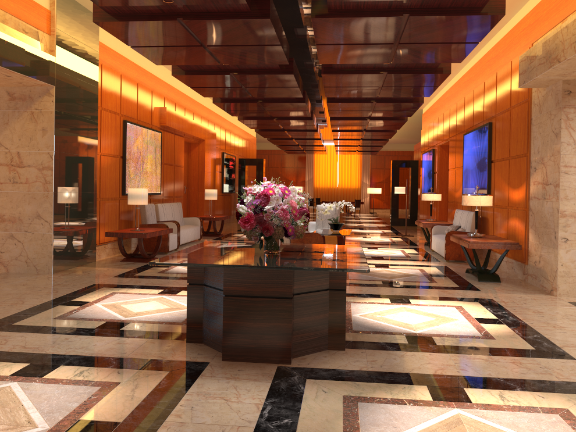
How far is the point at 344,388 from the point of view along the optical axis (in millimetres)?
3416

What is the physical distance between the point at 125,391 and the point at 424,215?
14.6 metres

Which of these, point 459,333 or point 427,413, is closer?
point 427,413

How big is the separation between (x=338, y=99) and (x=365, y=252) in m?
3.50

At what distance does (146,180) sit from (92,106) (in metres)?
2.72

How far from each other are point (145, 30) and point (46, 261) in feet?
12.0

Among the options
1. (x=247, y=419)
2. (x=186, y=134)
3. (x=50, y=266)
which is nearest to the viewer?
(x=247, y=419)

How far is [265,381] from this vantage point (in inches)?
138

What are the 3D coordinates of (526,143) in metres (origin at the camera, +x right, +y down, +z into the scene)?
(3.50, -1.06, 7.53)

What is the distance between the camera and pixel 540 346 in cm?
441

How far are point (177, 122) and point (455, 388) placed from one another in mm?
10572

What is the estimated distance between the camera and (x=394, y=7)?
5.73 metres

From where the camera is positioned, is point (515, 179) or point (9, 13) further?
point (515, 179)

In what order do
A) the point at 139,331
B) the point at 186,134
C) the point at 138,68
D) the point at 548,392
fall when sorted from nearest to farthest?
the point at 548,392 → the point at 139,331 → the point at 138,68 → the point at 186,134

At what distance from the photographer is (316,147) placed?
24.0 meters

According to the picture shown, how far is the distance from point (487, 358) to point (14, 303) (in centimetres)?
481

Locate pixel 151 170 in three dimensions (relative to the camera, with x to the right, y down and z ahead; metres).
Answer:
(-3.00, -1.01, 11.30)

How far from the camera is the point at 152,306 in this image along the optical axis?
5651mm

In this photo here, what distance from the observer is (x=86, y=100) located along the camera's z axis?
329 inches

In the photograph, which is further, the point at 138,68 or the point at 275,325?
the point at 138,68

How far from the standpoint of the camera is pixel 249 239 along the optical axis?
172 inches

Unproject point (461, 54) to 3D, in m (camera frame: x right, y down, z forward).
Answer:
(2.50, -2.32, 7.34)

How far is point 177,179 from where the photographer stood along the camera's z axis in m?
13.3
